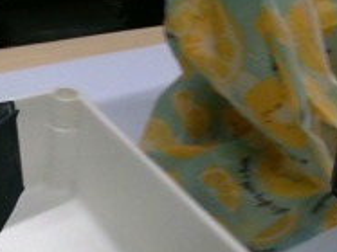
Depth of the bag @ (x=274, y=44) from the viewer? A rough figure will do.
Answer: about 18 cm
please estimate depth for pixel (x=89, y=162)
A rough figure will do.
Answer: about 27 cm
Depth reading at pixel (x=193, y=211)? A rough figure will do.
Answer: about 20 cm
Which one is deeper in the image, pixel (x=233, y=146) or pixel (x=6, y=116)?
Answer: pixel (x=233, y=146)
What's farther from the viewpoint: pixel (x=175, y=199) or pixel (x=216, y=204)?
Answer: pixel (x=216, y=204)
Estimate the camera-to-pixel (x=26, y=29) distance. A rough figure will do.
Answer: about 102 cm
